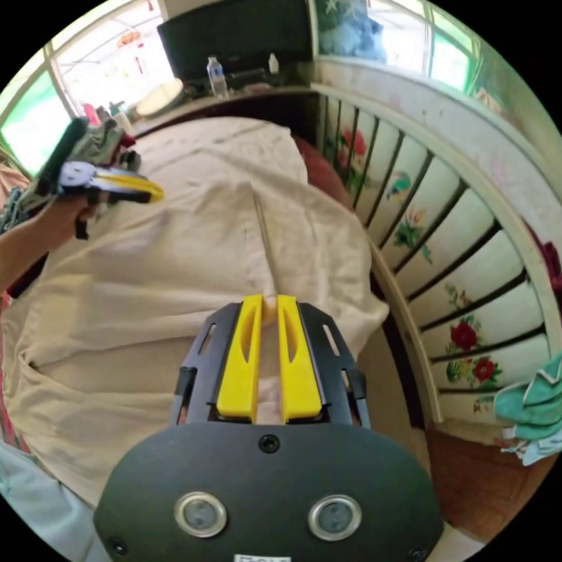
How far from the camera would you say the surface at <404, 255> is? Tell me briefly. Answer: Around 619mm.
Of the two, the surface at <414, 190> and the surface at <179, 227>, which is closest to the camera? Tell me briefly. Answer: It looks like the surface at <179, 227> is nearer.
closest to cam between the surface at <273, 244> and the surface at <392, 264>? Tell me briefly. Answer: Going with the surface at <273, 244>.
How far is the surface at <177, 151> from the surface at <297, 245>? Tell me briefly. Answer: Just about 489mm.
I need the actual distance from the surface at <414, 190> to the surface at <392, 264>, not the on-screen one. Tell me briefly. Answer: Looks like 316mm.
